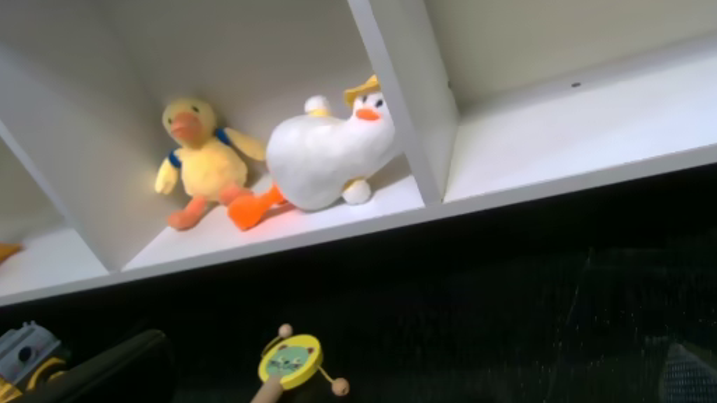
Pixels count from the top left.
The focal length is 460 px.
Query: In order to align with the yellow duck plush at (209,164), should the arm translate left or right?
Result: Left
Query: Would lining up on the white goose plush at (328,151) mean heading right?
Result: No
Query: How far is the small rattle drum at (290,354) from me, looking through this camera? In cm, please. Round it.
Result: Approx. 36 cm
Query: The white goose plush at (328,151) is how far from the camera? In cm, please. Round it.
Result: Approx. 34 cm
